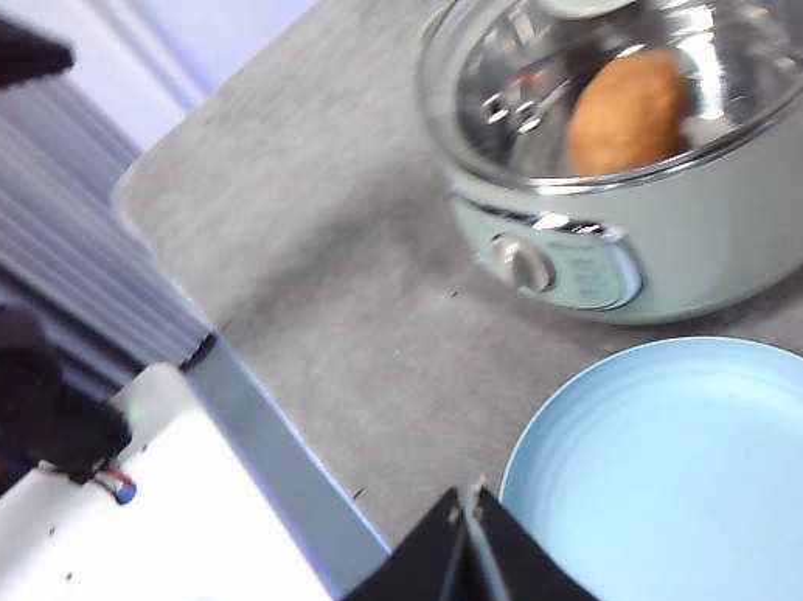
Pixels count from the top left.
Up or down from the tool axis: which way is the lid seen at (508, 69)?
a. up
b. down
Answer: a
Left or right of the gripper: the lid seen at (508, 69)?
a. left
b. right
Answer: b
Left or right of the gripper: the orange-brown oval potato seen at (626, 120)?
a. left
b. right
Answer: b
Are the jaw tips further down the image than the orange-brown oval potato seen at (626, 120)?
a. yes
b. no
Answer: a
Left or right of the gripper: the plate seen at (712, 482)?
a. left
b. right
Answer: b
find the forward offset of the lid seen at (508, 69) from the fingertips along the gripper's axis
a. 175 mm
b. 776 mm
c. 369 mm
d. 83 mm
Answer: c
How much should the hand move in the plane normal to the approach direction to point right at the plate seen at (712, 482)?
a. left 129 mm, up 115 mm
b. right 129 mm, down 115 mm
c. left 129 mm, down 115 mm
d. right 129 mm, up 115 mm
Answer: b
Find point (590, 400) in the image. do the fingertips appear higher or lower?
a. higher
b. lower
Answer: b
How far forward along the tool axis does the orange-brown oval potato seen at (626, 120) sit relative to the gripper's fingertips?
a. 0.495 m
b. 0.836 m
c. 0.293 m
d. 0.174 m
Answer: c
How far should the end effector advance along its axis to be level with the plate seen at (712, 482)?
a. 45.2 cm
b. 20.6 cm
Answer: b
